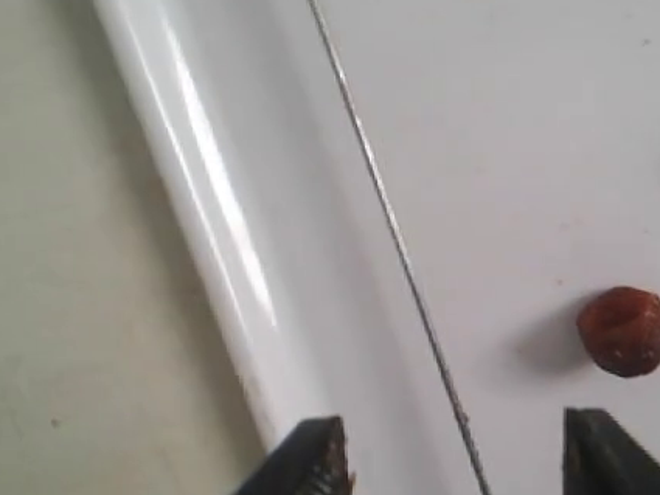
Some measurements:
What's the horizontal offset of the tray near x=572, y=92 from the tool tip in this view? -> 3.3 cm right, roughly.
